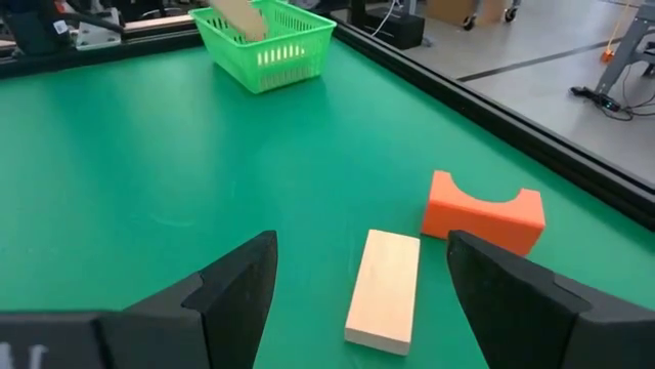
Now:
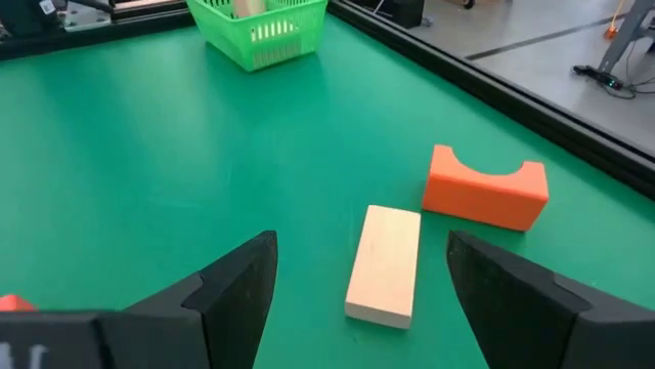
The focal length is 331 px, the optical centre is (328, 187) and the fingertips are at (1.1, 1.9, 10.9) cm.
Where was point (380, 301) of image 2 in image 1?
[379, 327]
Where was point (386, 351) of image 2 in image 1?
out of view
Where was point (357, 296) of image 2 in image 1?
[357, 322]
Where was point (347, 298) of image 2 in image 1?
[347, 324]
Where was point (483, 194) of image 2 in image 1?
[481, 220]
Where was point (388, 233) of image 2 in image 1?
[388, 257]
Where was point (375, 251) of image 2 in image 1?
[375, 276]
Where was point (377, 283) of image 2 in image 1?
[376, 309]
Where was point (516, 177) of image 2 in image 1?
[513, 205]
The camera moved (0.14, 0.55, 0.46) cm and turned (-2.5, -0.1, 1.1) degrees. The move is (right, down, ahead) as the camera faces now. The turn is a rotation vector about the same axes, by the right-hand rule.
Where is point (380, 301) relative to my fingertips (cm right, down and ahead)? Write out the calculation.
Same point in image 1: (379, 327)
Lens distortion: small
With the camera's turn undone = (379, 327) rotated by (2.5, 0.1, -1.1) degrees = (381, 309)
Parallax in y = 309 - 301 = 8 px, too small to triangulate
Depth: about 14.8 cm
Right of the camera = (x - centre x) * depth / focal length = (380 - 328) * 14.8 / 331 = 2.3 cm
Down from the camera = (y - centre y) * depth / focal length = (301 - 187) * 14.8 / 331 = 5.1 cm
From the fingertips = (right, down, depth) - fingertips = (2.3, 5.1, 14.8) - (1.1, 1.9, 10.9) = (1.2, 3.2, 3.9) cm
Between the fingers? no
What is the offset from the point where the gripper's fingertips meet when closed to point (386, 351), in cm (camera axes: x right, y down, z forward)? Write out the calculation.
Same point in image 1: out of view, so can't triangulate
Depth: about 14.5 cm
Right of the camera = (x - centre x) * depth / focal length = (386 - 328) * 14.5 / 331 = 2.5 cm
Down from the camera = (y - centre y) * depth / focal length = (351 - 187) * 14.5 / 331 = 7.2 cm
From the fingertips = (right, down, depth) - fingertips = (2.5, 7.2, 14.5) - (1.1, 1.9, 10.9) = (1.4, 5.3, 3.6) cm
Between the fingers? no
